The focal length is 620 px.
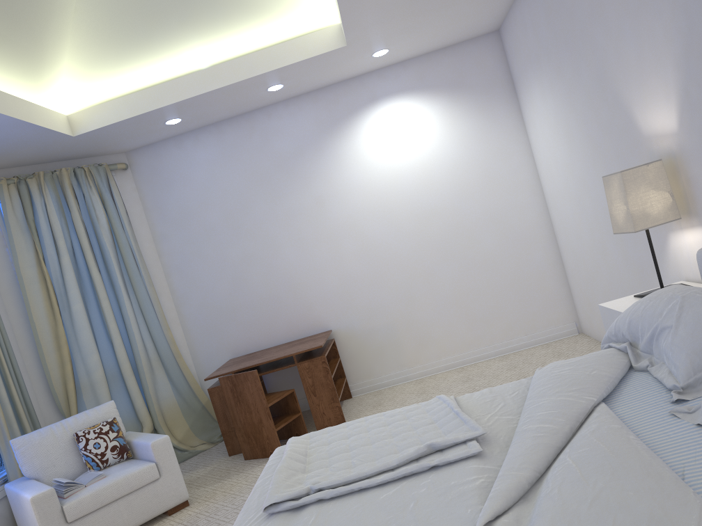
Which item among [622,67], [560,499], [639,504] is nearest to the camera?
[639,504]

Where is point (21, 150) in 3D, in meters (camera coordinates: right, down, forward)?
(-2.27, -0.77, 4.29)

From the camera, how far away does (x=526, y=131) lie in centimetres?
496

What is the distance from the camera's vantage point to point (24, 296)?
444cm

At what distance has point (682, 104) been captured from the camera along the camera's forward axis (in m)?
2.53

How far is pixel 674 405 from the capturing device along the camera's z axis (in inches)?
69.0

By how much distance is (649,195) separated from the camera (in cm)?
267

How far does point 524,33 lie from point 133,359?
376cm

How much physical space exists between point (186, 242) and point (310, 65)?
70.9 inches

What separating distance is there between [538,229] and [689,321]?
3099 millimetres

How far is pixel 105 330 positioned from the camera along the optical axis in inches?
186

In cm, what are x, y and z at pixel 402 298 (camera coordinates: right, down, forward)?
(42, 29, 508)

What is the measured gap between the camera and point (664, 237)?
3025 millimetres

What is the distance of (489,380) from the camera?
14.5 ft

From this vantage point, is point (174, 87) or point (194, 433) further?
point (194, 433)

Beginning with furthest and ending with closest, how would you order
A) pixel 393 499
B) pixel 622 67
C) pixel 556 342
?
pixel 556 342, pixel 622 67, pixel 393 499

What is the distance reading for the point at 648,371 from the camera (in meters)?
2.11

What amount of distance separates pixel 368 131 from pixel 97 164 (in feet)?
7.23

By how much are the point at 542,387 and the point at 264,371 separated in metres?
2.76

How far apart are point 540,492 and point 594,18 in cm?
257

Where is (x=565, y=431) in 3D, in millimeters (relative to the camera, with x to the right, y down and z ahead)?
(587, 463, 1671)

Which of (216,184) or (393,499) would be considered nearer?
(393,499)
